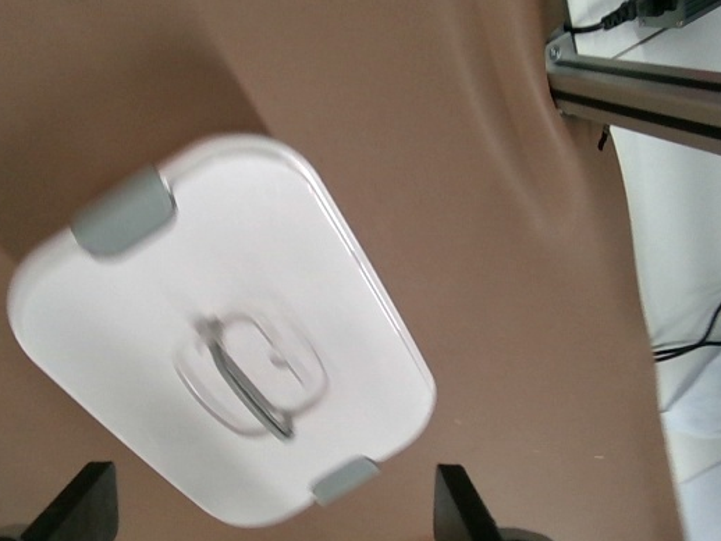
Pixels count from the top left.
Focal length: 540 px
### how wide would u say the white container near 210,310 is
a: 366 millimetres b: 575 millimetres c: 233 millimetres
c: 233 millimetres

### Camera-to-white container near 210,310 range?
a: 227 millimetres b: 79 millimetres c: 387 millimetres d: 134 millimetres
c: 387 millimetres

